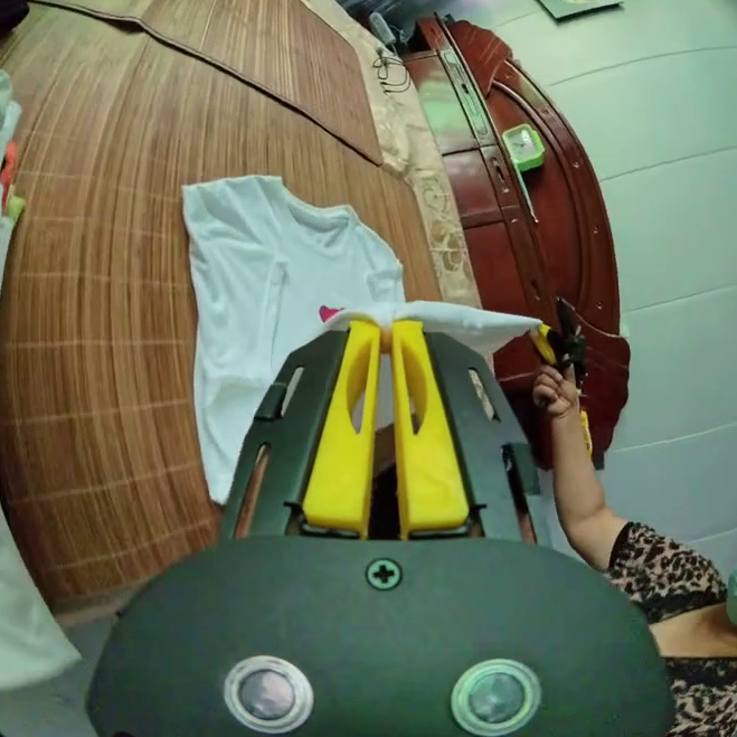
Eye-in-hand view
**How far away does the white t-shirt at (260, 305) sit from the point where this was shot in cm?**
about 52.8 cm

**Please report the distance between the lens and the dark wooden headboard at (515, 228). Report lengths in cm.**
about 137.8 cm

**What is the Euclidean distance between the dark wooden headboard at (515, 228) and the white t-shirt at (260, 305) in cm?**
about 138.9 cm

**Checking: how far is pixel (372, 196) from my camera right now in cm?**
about 95.6 cm

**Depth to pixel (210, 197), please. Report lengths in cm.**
about 46.0 cm

